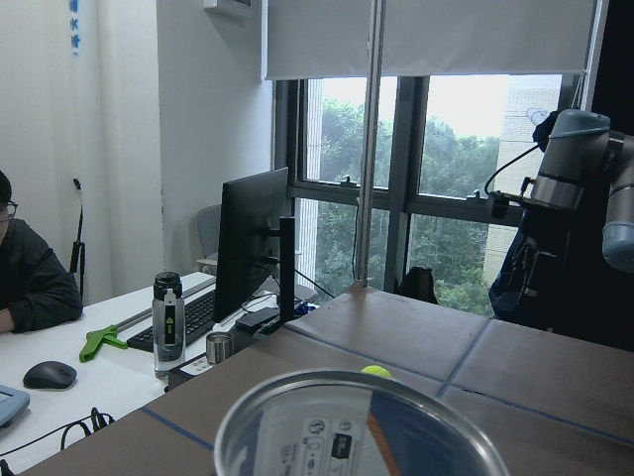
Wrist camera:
How far apart, point to point, are the spot at column 475, row 350 and the spot at column 149, row 89?
A: 1.04 m
B: 1.89 m

B

From this vantage point, how far off is the spot at column 149, row 89?
A: 0.85 m
B: 1.36 m
C: 2.18 m

C

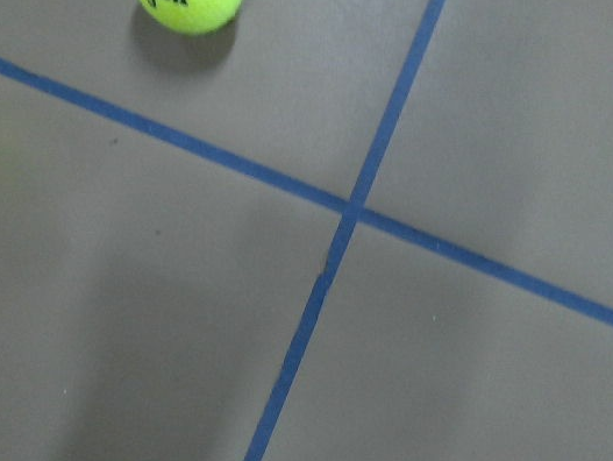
How far apart, point to point, are the spot at column 213, row 160 and the spot at column 251, row 127?
A: 0.03 m
B: 0.02 m

A

From this vantage point, how far off is the spot at column 213, row 160?
A: 0.08 m
B: 0.16 m
C: 0.74 m
D: 0.35 m

D

